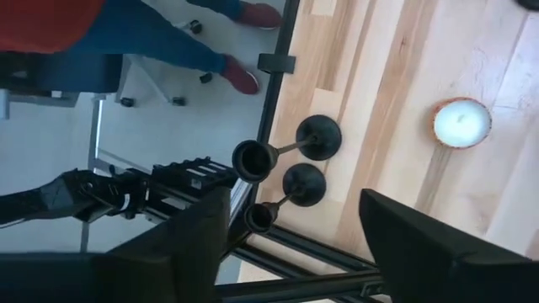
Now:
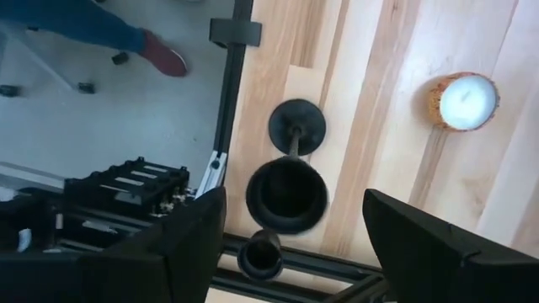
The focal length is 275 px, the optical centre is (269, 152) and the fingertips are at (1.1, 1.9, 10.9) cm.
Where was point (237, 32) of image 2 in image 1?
[277, 63]
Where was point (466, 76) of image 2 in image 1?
[459, 100]
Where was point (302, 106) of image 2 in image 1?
[323, 120]
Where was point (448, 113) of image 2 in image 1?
[443, 131]
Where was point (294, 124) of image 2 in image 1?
[313, 133]
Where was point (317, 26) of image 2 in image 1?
[339, 58]
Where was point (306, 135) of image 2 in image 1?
[321, 143]
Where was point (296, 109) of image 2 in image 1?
[318, 123]
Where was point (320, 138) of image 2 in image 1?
[336, 146]
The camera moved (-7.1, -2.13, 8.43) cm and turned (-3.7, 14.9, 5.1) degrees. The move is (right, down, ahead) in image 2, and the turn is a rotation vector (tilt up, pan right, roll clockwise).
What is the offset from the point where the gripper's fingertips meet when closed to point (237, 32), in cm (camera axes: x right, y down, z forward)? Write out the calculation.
Same point in image 1: (277, 63)
Lens distortion: small
Without the rotation = (277, 63) rotated by (3.7, -14.9, -5.1) degrees = (194, 43)
Shift in x = 194 - 237 = -43 px
Pixels from centre = 194 - 269 = -75 px
Depth = (focal length * move right - pixels from centre * move ahead) / shift = (275 * (-7.1) - (-75) * 8.43) / (-43) = (-1952.5 - (-632.25)) / (-43) = -1320.25 / (-43) = 30.7 cm
Right of the camera ~ -3.5 cm
Down from the camera ~ -13.6 cm
From the fingertips = (right, down, depth) - fingertips = (-3.5, -13.6, 30.7) - (1.1, 1.9, 10.9) = (-4.6, -15.5, 19.8) cm
Would closing now pinch that exact spot? no
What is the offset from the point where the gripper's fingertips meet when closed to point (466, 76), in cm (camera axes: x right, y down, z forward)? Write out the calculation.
Same point in image 1: (459, 100)
Lens distortion: small
Without the rotation = (459, 100) rotated by (3.7, -14.9, -5.1) degrees = (364, 77)
Shift in x = 364 - 466 = -102 px
Pixels from centre = 364 - 269 = 95 px
Depth = (focal length * move right - pixels from centre * move ahead) / shift = (275 * (-7.1) - 95 * 8.43) / (-102) = (-1952.5 - 800.85) / (-102) = -2753.35 / (-102) = 27.0 cm
Right of the camera ~ 19.6 cm
Down from the camera ~ -7.6 cm
From the fingertips = (right, down, depth) - fingertips = (19.6, -7.6, 27.0) - (1.1, 1.9, 10.9) = (18.5, -9.5, 16.1) cm
Would closing now pinch that exact spot? no
